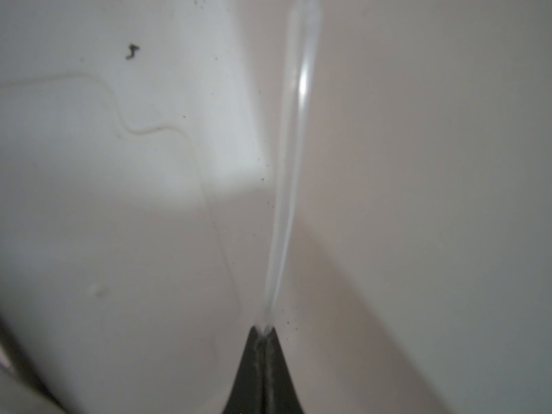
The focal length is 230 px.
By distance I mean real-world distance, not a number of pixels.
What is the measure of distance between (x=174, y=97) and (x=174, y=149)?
0.059ft

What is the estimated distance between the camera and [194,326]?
0.111 m

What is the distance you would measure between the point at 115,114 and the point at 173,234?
0.152 ft

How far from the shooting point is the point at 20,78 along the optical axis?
61 millimetres

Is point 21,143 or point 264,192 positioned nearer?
point 21,143

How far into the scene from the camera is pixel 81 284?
0.081 m

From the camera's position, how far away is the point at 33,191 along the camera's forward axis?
0.068m

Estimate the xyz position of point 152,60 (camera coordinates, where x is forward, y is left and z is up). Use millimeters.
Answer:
(77, 43, 47)

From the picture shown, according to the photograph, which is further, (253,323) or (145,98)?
(253,323)

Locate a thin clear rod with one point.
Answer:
(291, 161)

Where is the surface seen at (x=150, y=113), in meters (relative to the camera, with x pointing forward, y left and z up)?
(0.081, 0.045, 0.032)

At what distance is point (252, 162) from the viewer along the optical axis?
0.106 metres

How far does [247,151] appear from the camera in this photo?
0.342 feet

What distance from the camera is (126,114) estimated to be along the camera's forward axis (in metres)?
0.077

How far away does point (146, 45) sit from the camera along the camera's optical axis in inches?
2.98

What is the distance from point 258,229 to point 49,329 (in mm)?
88

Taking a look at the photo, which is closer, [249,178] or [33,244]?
[33,244]

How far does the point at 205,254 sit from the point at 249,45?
0.275 ft
